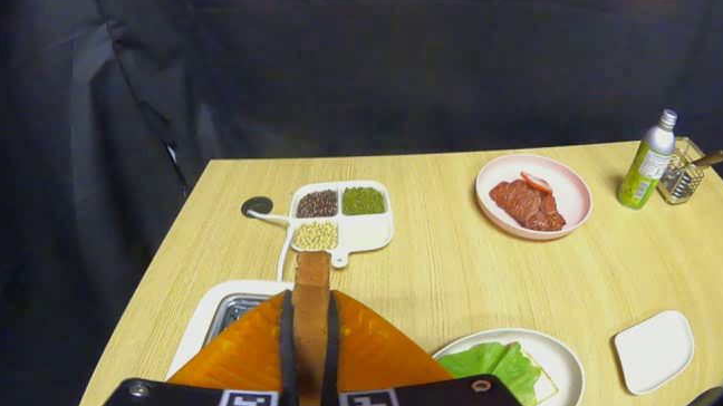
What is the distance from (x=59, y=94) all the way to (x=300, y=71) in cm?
54.9

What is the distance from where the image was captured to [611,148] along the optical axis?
0.678 meters

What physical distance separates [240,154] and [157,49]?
0.399 meters

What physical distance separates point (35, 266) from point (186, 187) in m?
0.511

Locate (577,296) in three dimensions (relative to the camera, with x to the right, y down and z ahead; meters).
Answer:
(0.296, 0.157, 0.422)

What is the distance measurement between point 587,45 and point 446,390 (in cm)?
78.8

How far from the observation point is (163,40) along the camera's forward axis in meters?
0.682

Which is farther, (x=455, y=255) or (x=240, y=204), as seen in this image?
(x=240, y=204)

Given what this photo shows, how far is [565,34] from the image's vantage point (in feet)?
1.881

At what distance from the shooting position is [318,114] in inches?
31.81

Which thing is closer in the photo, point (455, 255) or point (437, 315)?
point (437, 315)

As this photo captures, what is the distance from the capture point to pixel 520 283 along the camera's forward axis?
1.497ft

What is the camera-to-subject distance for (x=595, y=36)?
1.845ft

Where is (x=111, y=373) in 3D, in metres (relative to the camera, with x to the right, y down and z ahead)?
(-0.298, 0.272, 0.338)

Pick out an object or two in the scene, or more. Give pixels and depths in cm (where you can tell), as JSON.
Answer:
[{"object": "leafy greens", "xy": [497, 365], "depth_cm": 34.3}, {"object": "small white tray", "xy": [655, 350]}, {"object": "glass holder", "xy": [684, 172]}, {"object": "white plate", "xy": [569, 376]}, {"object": "white toaster", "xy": [225, 313], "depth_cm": 25.8}]

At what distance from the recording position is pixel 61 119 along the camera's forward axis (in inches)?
22.74

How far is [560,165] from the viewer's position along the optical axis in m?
0.605

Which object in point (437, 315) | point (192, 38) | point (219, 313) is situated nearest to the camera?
point (219, 313)
